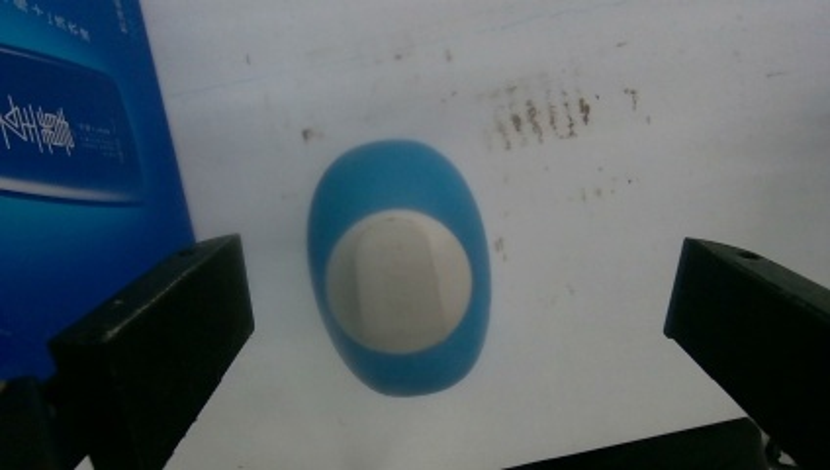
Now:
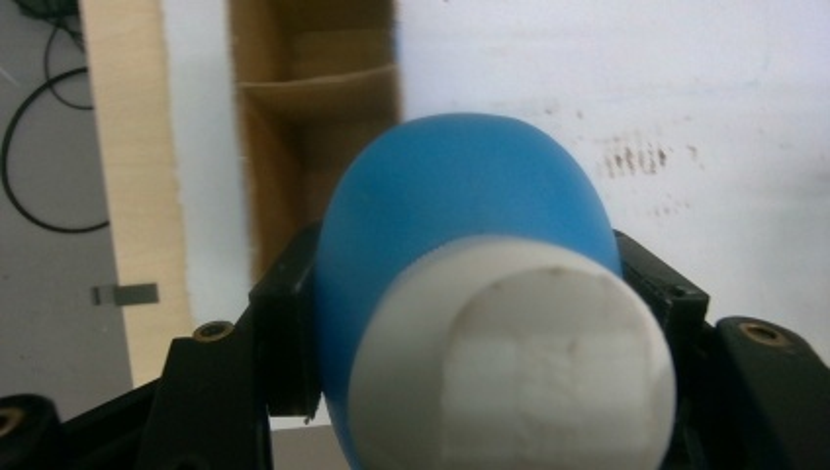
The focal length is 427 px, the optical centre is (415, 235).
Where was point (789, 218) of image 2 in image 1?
[786, 184]
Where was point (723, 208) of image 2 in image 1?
[684, 179]
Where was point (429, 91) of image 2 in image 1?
[207, 43]
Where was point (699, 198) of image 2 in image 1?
[647, 168]
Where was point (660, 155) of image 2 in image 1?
[582, 108]
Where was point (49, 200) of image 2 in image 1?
out of view
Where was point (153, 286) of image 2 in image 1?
out of view
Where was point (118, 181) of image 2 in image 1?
out of view
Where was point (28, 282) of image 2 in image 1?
out of view
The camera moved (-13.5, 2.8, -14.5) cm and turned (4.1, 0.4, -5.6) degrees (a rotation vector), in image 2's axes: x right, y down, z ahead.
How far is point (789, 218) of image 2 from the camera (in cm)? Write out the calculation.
Same point in image 1: (786, 184)
Lens distortion: small
With the camera's turn undone = (786, 184) rotated by (-4.1, -0.4, 5.6) degrees = (781, 251)
Disparity in y = 251 − 218 = 33 px
Pixels from centre = 251 − 235 = 16 px
Depth = (focal length × move down − pixels from centre × move ahead) ÷ disparity = (427 × 2.8 − 16 × (-14.5)) ÷ 33 = (1195.6 − (-232)) ÷ 33 = 1427.6 ÷ 33 = 43.3 cm
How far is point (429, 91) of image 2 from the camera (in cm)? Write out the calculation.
Same point in image 1: (207, 43)
Lens distortion: small
With the camera's turn undone = (207, 43) rotated by (-4.1, -0.4, 5.6) degrees = (227, 59)
Disparity in x = 227 − 429 = -202 px
Pixels from centre = 227 − 415 = -188 px
Depth = (focal length × move right − pixels from centre × move ahead) ÷ disparity = (427 × (-13.5) − (-188) × (-14.5)) ÷ (-202) = (-5764.5 − 2726) ÷ (-202) = -8490.5 ÷ (-202) = 42.0 cm
